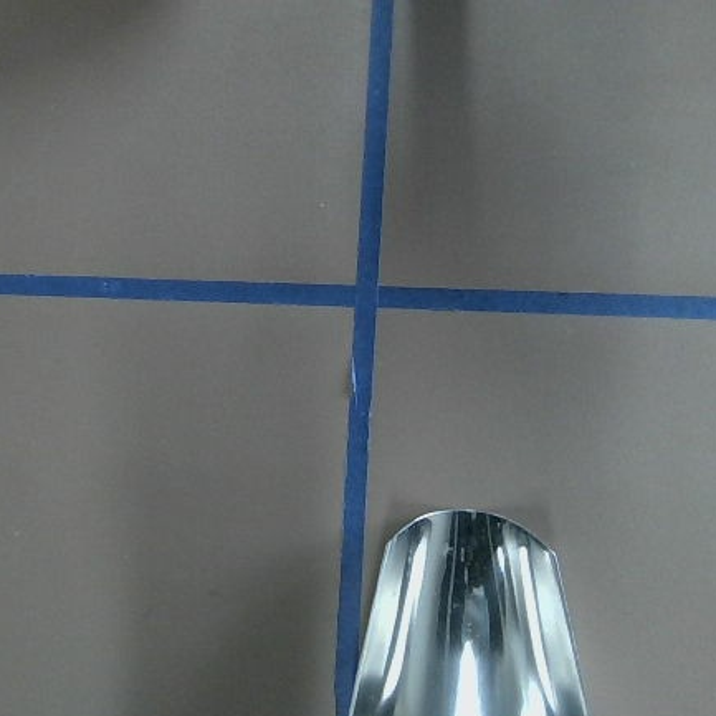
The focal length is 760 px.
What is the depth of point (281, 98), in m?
0.358
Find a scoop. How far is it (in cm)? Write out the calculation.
Location: (470, 662)
Endpoints: (362, 652), (576, 652)
Size in the image = 576 - 362 = 214 px
True size ≈ 8.8 cm
Depth = focal length * true size / size in the image = 760 * 8.8 / 214 = 31.3 cm
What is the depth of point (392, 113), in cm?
35.3
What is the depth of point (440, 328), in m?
0.346
